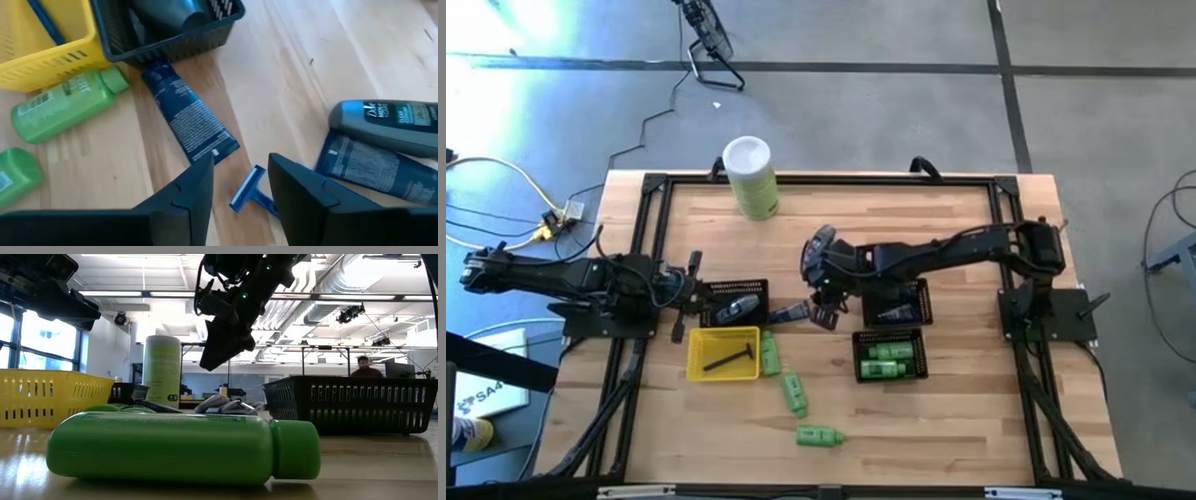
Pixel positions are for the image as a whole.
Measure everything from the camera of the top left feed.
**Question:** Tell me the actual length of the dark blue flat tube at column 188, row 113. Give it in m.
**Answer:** 0.10 m

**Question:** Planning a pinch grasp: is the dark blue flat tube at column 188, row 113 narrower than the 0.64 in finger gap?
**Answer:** no

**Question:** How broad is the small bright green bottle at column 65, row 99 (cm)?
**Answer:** 4 cm

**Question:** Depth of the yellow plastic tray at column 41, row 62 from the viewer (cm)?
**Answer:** 17 cm

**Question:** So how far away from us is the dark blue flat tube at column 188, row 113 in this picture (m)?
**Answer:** 0.19 m

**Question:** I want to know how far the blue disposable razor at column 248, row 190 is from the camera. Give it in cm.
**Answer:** 18 cm

